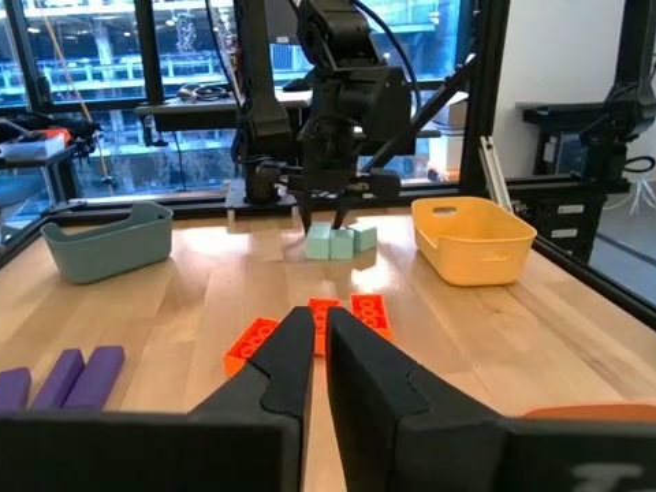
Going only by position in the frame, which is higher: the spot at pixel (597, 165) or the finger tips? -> The spot at pixel (597, 165)
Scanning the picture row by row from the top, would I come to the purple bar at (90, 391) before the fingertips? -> No
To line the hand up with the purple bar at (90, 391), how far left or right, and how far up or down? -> Left: 15.7 cm; down: 16.4 cm
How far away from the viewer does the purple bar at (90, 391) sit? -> 34.1 cm
